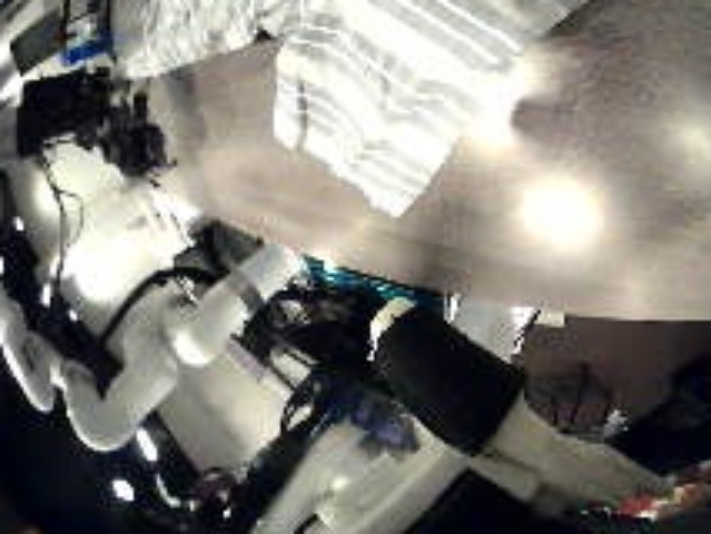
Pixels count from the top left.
Q1. Please report the distance between the lens and point [555, 128]. [inches]
A1. 4.2in.

Q2. Please compute the straight-line distance between point [549, 128] and point [255, 158]. [inches]
A2. 12.8in.

Q3. From where the camera stands, is point [255, 158] or point [549, 128] closer?
A3. Point [549, 128].

